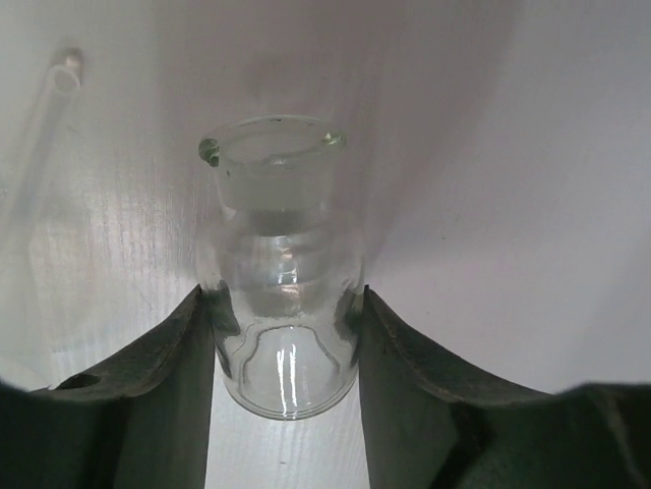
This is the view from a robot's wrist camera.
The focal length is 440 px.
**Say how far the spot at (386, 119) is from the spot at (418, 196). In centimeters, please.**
around 2.9cm

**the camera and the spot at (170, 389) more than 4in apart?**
no

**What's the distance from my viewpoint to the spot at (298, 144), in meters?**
around 0.123m

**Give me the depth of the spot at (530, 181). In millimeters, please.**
around 152mm

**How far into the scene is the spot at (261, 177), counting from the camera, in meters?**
around 0.116m

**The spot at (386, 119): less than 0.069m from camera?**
no

